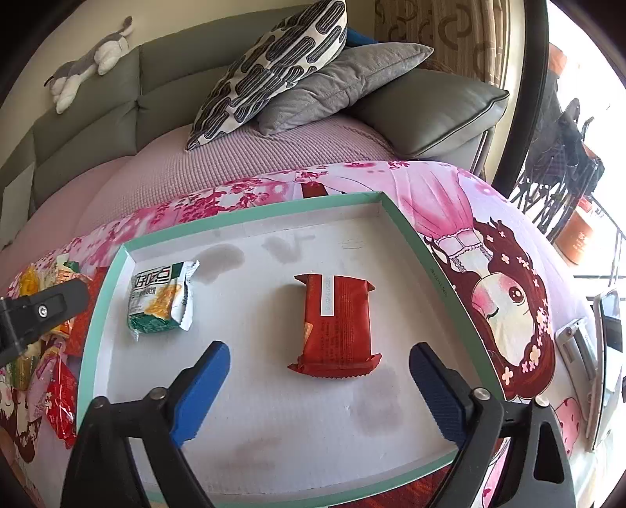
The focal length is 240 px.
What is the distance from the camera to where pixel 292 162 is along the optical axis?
0.344 meters

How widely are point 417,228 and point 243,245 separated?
0.589ft

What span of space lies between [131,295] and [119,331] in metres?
0.046

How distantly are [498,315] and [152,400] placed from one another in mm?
237

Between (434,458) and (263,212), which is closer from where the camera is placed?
(434,458)

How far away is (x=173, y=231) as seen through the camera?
21.0 cm

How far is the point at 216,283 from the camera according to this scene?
19.7cm

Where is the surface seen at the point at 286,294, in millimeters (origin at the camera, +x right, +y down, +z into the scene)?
(-24, 15, 188)

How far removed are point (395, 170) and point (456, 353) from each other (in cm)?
26.9

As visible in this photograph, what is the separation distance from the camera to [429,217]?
9.75 inches

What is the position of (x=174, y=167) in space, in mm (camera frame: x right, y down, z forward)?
(-266, -203, 357)

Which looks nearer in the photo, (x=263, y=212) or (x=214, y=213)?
(x=263, y=212)

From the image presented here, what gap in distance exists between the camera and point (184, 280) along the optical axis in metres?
0.166

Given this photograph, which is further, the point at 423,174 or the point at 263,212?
the point at 423,174

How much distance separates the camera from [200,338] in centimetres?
16.4

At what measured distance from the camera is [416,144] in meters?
0.356

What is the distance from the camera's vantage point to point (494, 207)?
0.870 ft

